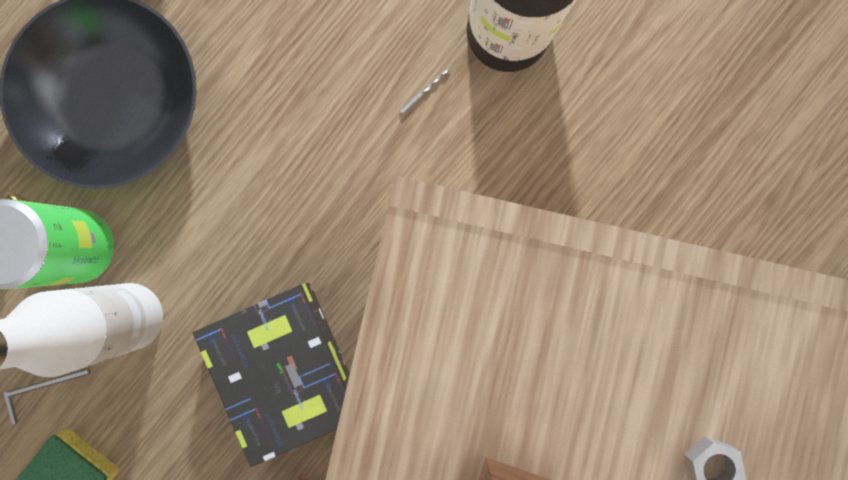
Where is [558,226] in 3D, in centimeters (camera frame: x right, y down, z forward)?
(5.6, -0.6, 29.7)

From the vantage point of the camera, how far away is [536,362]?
297mm

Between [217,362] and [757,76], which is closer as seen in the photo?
[217,362]

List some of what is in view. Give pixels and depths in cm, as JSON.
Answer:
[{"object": "box", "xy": [276, 372], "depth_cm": 59.5}]

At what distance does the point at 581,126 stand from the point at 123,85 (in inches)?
16.22

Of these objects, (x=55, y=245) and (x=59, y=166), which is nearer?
(x=55, y=245)

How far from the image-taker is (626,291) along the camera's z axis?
297mm

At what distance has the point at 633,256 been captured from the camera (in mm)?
297

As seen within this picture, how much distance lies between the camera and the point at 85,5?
617 millimetres

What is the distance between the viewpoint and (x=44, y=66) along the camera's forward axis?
631mm

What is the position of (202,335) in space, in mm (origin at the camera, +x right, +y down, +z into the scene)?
(-183, 79, 595)

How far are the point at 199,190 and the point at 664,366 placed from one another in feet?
1.544

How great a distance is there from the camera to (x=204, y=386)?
642 mm

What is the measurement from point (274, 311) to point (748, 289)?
396mm

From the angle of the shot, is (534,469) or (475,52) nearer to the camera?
(534,469)

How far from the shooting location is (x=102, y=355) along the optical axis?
538 millimetres

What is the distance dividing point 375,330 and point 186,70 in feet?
1.358

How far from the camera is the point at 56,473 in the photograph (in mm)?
612
